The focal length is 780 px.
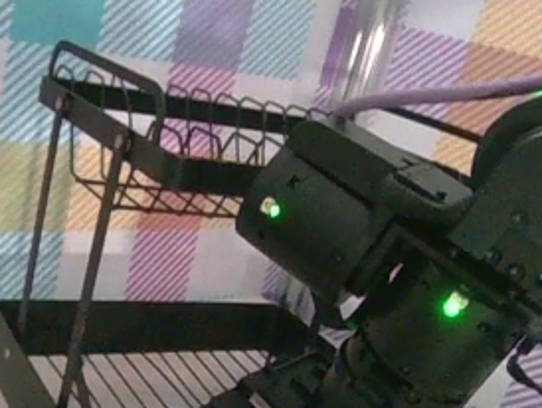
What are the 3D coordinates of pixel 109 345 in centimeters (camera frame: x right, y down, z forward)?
(-13.8, 12.1, 64.7)

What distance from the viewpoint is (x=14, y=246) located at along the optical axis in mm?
717

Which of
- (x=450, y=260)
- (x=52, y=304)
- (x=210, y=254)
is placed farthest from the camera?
(x=210, y=254)

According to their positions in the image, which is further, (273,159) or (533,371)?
(533,371)

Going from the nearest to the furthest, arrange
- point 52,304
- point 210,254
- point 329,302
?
point 329,302
point 52,304
point 210,254

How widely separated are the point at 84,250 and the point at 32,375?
290 millimetres

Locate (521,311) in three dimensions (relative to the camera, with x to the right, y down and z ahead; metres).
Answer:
(0.095, 0.042, 0.312)

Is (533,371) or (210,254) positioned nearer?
(533,371)

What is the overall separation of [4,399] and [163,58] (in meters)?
0.365

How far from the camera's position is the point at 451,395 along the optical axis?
32.9 cm

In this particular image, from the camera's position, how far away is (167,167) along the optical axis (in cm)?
38.5

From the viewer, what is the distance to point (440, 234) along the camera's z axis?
0.320 metres

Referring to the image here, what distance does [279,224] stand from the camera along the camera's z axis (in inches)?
13.40

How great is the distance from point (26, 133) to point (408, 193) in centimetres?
46.3

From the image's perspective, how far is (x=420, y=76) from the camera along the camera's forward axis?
0.910 meters

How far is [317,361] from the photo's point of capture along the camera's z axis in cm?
41.3

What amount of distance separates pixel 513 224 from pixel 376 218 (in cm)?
5.6

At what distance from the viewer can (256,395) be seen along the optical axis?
0.377 meters

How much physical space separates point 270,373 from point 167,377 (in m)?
0.316

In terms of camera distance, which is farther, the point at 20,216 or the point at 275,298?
the point at 275,298

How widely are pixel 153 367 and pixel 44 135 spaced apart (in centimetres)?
23.5

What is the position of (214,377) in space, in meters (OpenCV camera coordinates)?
(-0.052, 0.160, 0.710)

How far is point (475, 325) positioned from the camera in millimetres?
315
